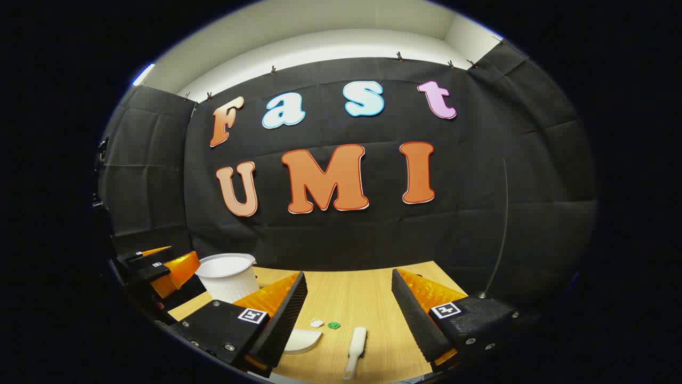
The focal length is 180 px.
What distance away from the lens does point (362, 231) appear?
0.808m

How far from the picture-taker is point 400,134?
2.399 ft

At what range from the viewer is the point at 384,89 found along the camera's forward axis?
2.348 feet

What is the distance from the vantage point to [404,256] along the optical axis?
2.694 ft

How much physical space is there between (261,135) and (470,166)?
1.134 m

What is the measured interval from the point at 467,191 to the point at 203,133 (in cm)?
171.5

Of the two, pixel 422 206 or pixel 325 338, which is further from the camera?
pixel 422 206

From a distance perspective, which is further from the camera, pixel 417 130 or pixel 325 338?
pixel 417 130

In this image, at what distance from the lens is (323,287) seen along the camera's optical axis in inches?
28.24

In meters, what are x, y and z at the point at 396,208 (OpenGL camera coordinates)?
(0.271, 0.003, -0.779)

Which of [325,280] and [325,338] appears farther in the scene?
[325,280]

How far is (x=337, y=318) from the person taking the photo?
1.614 ft

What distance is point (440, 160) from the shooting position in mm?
731

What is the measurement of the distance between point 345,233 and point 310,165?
0.392 meters

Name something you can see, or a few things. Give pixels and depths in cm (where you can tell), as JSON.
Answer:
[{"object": "dustpan", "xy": [301, 341]}, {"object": "white scrap", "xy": [317, 322], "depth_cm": 46.2}, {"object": "small white broom", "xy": [356, 349]}, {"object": "bin", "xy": [228, 277], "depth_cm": 40.7}]

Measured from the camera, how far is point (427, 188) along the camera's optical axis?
0.752m

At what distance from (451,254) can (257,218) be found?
107.6 centimetres

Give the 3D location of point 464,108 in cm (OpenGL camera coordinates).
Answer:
(75.9, 67.9, -67.2)
